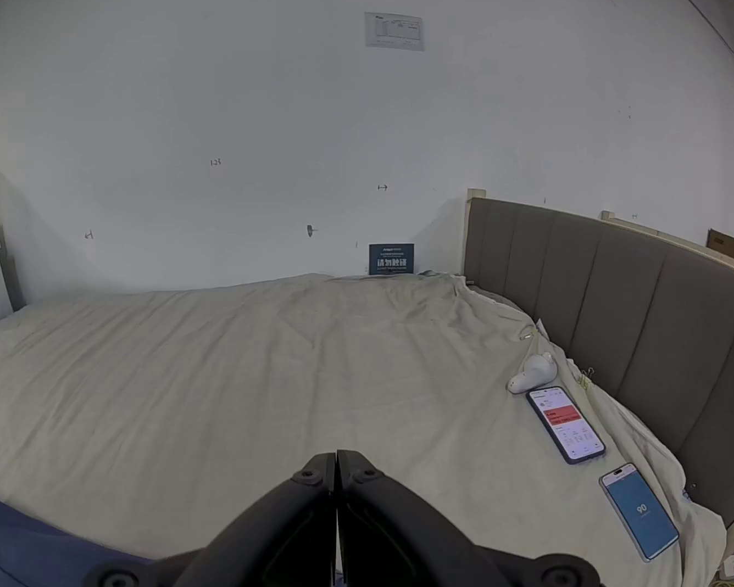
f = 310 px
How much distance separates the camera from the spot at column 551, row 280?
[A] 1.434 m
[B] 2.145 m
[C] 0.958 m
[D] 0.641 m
D
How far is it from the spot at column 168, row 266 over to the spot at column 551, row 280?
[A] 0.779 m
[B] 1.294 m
B
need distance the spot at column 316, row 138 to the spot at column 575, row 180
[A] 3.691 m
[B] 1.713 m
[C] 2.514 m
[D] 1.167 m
D
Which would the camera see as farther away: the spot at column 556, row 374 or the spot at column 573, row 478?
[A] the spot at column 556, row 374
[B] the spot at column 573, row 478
A
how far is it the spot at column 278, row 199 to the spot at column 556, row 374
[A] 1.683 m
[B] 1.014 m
B
